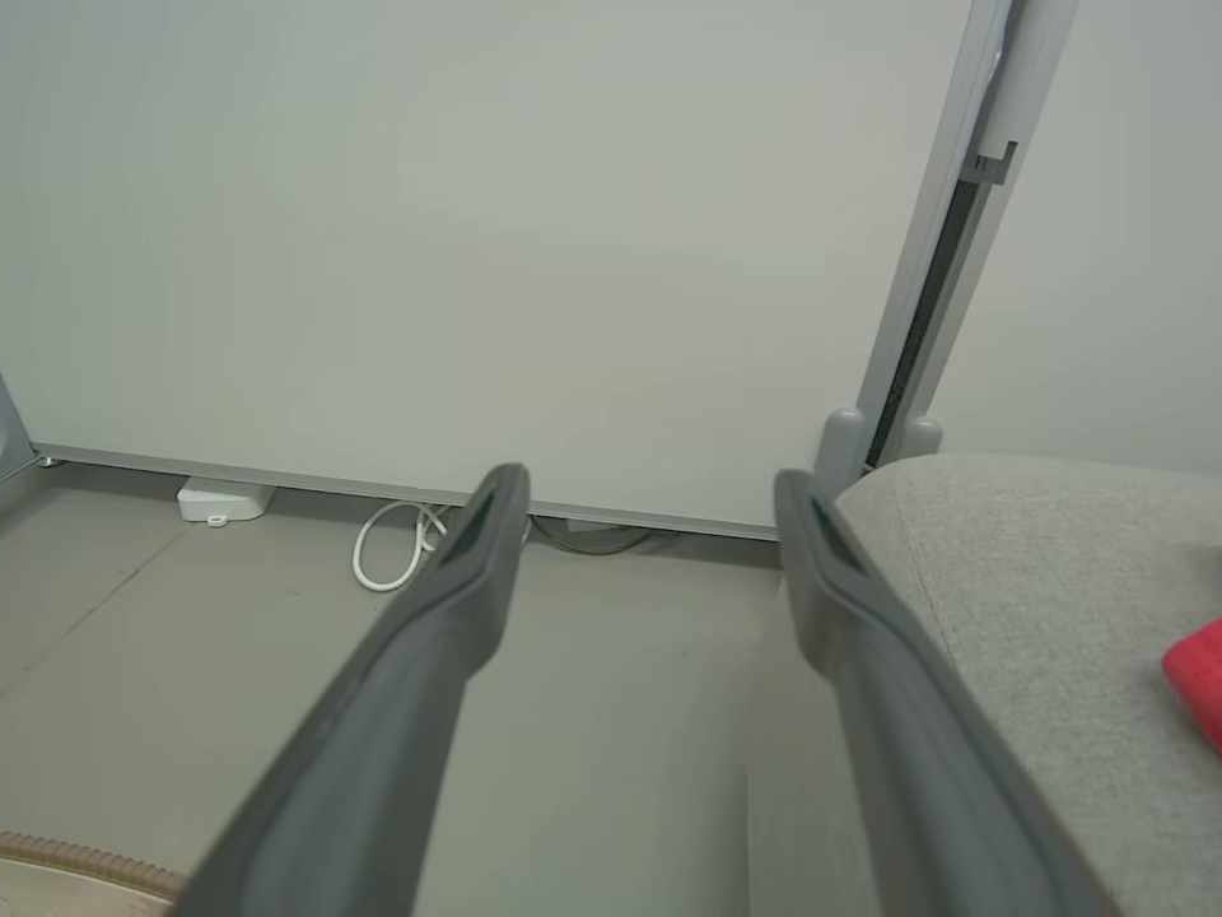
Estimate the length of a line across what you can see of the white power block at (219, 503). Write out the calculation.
Actual span: about 9.9 cm
Endpoints: (178, 498), (266, 509)
Span in pixels = sqrt((266 - 178)^2 + (509 - 498)^2) = 89 px
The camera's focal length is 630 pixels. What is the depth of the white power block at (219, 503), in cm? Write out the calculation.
Distance from the camera = focal length * actual span / span in pixels = 630 * 9.9 / 89 = 70.1 cm
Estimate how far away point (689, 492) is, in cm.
70.1
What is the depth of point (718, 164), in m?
0.53
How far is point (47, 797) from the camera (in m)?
0.46
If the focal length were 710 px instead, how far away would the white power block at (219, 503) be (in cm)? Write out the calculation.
Distance from the camera = focal length * actual span / span in pixels = 710 * 9.9 / 89 = 79.0 cm
